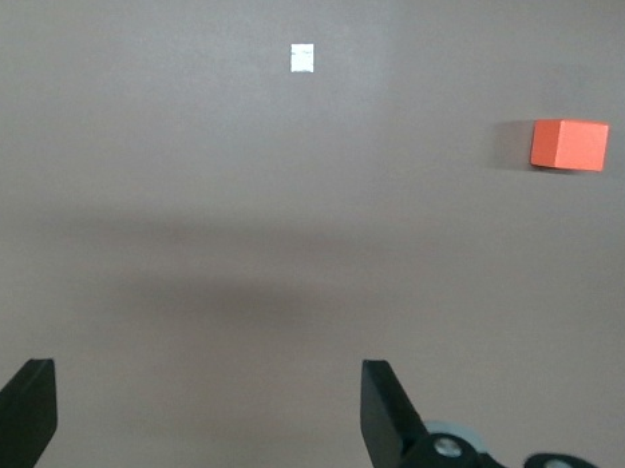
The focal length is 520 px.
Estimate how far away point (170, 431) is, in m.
0.600
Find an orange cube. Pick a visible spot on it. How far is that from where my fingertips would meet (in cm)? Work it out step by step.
Where the fingertips would meet: at (210, 371), depth ≈ 16.4 cm
Orange cube: at (566, 143), depth ≈ 51.7 cm
Forward = object depth - fingertip depth = 51.7 - 16.4 = 35.3 cm
Right of the fingertips ≈ 33.6 cm
Down from the fingertips ≈ -9.4 cm
Straight-line distance = sqrt(forward^2 + right^2 + down^2) = sqrt(35.3^2 + 33.6^2 + (-9.4)^2) = 49.6 cm
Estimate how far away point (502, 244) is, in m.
0.577
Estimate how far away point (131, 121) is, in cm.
56.4
